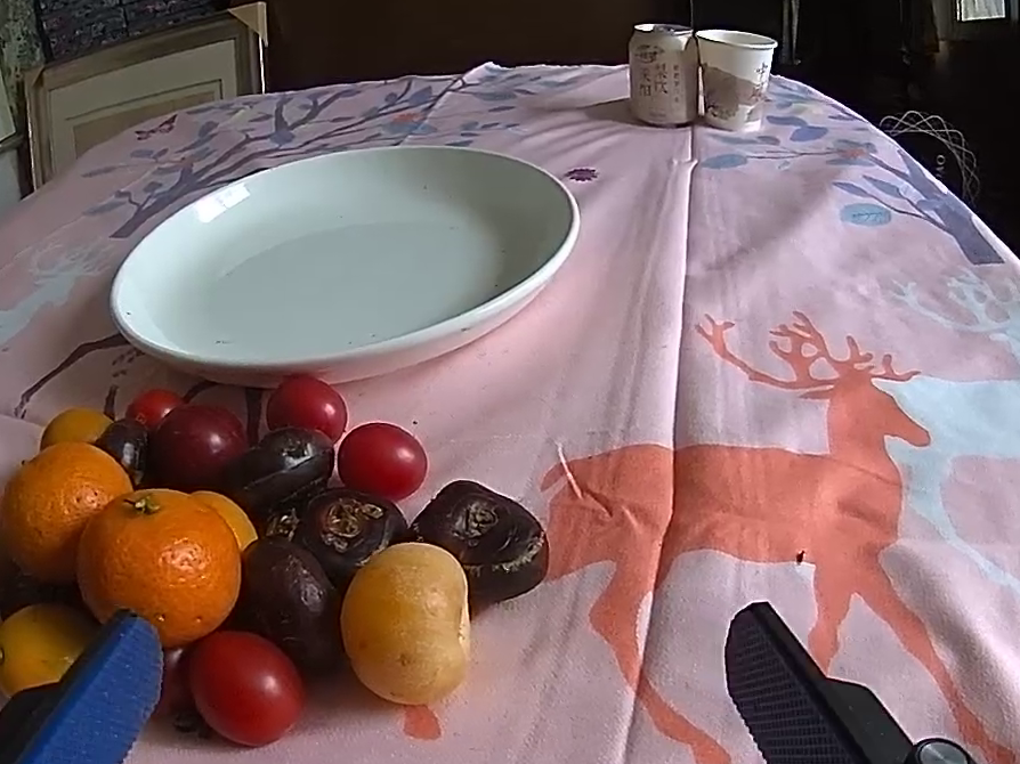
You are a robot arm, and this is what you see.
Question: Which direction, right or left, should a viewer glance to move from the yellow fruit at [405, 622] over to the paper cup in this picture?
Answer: right

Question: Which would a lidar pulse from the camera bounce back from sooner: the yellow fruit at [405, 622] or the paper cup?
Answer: the yellow fruit

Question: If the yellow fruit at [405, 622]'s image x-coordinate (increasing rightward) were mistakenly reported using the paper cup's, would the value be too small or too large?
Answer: too large

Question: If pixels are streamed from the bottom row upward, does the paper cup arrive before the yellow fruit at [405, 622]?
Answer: no

